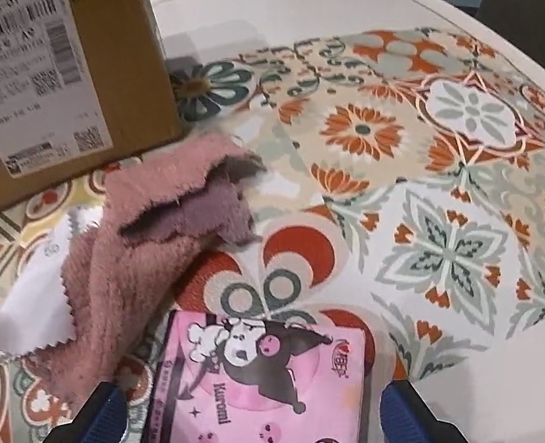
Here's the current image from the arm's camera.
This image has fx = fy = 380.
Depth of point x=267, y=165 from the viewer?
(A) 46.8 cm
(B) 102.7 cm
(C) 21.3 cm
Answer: (C)
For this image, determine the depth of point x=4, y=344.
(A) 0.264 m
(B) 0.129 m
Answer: (B)
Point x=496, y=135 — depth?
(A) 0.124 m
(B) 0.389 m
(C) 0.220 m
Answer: (C)
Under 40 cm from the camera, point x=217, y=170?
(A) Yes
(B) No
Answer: (A)
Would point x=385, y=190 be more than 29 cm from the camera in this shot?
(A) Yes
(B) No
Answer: (B)
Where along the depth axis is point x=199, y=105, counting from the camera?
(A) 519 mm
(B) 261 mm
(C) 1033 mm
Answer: (B)
